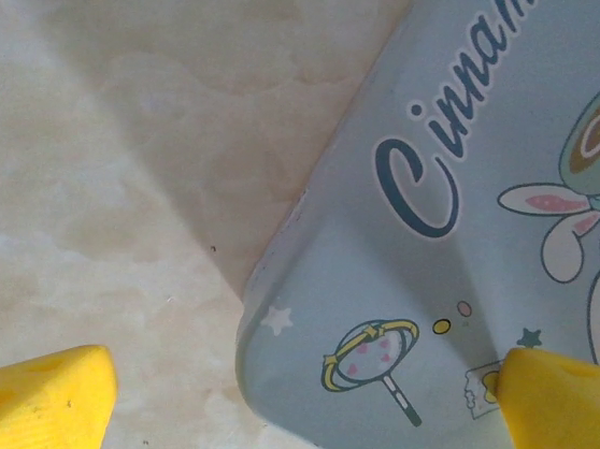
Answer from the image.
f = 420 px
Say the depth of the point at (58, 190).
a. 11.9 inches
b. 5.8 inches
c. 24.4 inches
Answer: b.
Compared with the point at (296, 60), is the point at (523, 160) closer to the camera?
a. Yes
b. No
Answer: a.
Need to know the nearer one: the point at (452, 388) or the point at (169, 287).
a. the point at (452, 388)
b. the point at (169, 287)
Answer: a.
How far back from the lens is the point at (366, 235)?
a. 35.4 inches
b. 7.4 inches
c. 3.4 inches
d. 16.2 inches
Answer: c.
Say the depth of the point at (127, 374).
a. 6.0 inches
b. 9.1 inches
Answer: a.
